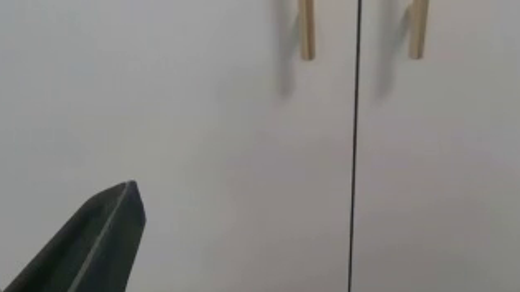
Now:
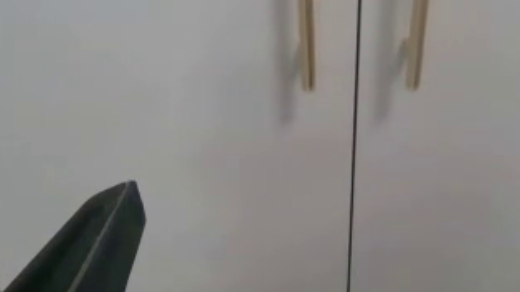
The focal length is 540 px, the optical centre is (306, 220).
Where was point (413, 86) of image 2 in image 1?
[416, 56]
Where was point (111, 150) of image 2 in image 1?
[106, 133]
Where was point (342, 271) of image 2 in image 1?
[344, 258]
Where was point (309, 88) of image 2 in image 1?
[309, 66]
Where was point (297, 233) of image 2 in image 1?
[298, 219]
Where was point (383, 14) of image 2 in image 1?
out of view
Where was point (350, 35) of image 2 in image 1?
[351, 10]
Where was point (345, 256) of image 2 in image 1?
[347, 243]
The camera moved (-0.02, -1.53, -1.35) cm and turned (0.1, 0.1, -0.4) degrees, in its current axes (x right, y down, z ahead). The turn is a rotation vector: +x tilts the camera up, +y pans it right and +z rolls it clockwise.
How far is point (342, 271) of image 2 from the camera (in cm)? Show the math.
Match in image 1: (344, 258)
Lens distortion: small
With the camera's turn undone = (344, 258) rotated by (-0.1, -0.1, 0.4) degrees = (343, 259)
Disparity in y = 259 - 271 = -12 px
Pixels from centre = 259 - 220 = 39 px
Depth = (focal length * move down - pixels from centre * move ahead) / disparity = (540 * (-1.53) - 39 * (-1.35)) / (-12) = (-826.2 - (-52.65)) / (-12) = -773.55 / (-12) = 64.5 cm
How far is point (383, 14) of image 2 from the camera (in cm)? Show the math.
Match in image 1: out of view, so can't triangulate
Depth by eye ≈ 44.1 cm
